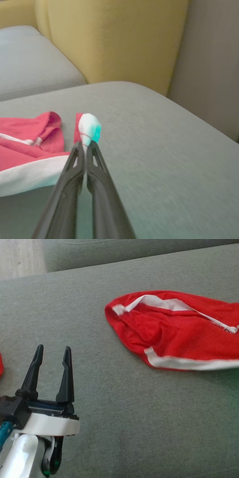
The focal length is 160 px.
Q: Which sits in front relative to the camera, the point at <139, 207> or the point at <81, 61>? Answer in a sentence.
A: The nearer one is the point at <139, 207>.
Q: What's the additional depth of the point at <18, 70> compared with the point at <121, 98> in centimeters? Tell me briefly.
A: 18.0 cm more distance.
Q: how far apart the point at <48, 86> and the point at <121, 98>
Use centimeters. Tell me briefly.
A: 29.4 cm or so.
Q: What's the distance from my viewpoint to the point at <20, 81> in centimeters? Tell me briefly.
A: Maybe 50.0 cm.
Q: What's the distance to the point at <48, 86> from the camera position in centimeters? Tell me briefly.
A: Around 52.4 cm.
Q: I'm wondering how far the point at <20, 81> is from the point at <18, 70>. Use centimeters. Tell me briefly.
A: Somewhere around 8.0 cm.
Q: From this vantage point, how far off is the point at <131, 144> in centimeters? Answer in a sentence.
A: It's roughly 24.3 cm from the lens.
